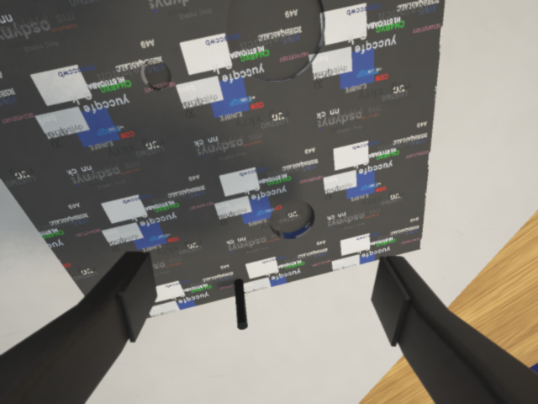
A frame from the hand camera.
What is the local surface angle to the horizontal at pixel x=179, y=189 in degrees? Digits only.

0

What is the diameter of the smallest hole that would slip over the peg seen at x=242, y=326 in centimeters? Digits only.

0.5

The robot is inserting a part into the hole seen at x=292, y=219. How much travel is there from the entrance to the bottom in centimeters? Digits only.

0.6

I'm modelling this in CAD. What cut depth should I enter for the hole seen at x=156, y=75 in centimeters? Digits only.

0.5

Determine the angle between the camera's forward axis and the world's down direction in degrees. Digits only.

30

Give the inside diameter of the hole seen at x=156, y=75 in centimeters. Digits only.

1.1

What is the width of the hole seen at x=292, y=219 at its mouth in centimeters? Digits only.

2.3

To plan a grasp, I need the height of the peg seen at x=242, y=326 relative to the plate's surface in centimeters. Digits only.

2.9

